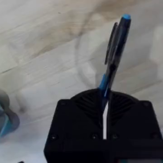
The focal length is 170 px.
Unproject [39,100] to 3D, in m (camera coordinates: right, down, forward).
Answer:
(-0.082, 0.038, 0.346)

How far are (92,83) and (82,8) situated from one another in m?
0.137

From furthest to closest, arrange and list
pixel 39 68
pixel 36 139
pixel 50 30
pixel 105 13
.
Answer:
pixel 36 139 → pixel 39 68 → pixel 50 30 → pixel 105 13

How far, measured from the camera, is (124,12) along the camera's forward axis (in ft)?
0.906

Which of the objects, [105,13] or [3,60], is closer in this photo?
[105,13]

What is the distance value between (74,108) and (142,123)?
0.064 m

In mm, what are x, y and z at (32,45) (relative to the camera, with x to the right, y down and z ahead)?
(-89, -66, 321)

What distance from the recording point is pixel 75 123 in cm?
14.3

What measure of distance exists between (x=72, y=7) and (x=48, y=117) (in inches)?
8.53

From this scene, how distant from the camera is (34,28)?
0.312m

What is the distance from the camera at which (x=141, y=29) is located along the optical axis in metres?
0.278

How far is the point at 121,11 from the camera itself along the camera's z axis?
27.7 centimetres

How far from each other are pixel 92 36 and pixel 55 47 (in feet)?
0.235

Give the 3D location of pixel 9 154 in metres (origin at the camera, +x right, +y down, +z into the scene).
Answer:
(-0.154, 0.159, 0.387)

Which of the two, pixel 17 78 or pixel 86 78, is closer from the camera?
pixel 86 78

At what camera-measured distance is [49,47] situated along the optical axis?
1.036ft

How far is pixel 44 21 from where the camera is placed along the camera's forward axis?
1.004 feet

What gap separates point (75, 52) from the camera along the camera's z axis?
30.9 cm

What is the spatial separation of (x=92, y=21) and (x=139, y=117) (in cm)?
20.4

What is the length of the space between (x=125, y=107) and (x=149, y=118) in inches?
1.08

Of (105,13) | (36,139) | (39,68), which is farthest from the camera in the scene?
(36,139)

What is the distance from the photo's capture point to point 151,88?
0.990ft

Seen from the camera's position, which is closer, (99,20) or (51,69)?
(99,20)
